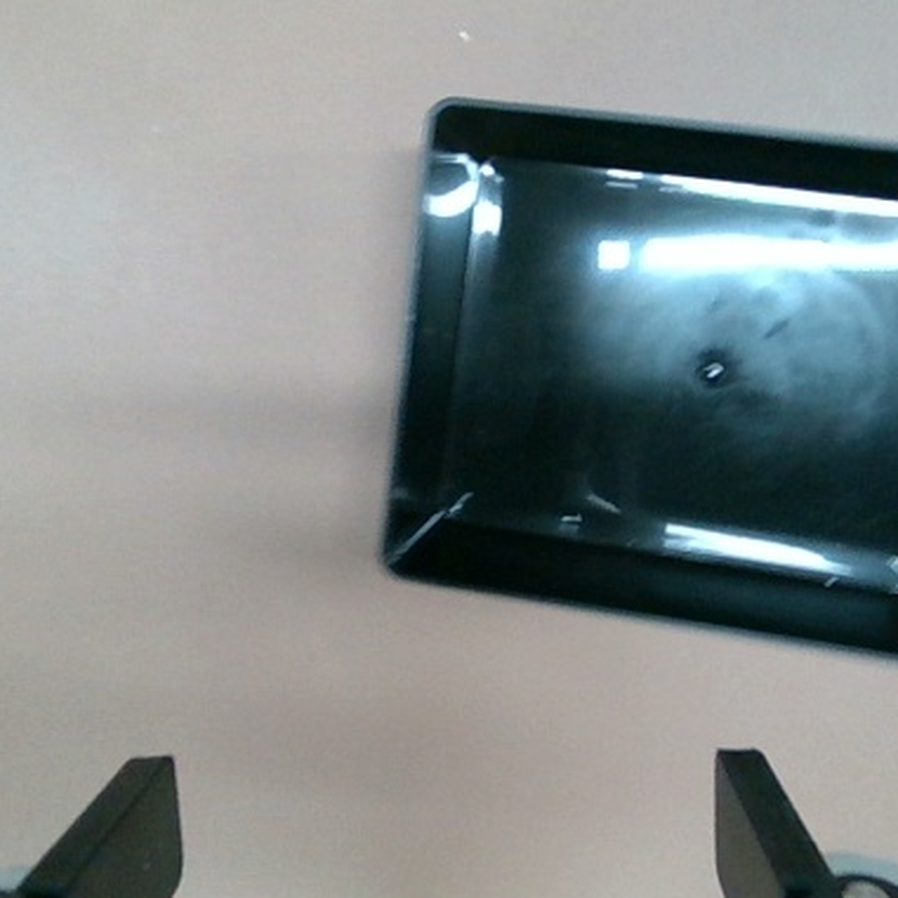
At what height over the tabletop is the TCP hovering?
39.7 cm.
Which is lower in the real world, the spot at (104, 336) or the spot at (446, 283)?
The spot at (104, 336).
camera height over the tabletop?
54.8 cm.
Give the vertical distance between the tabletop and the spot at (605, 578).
3.7 cm.
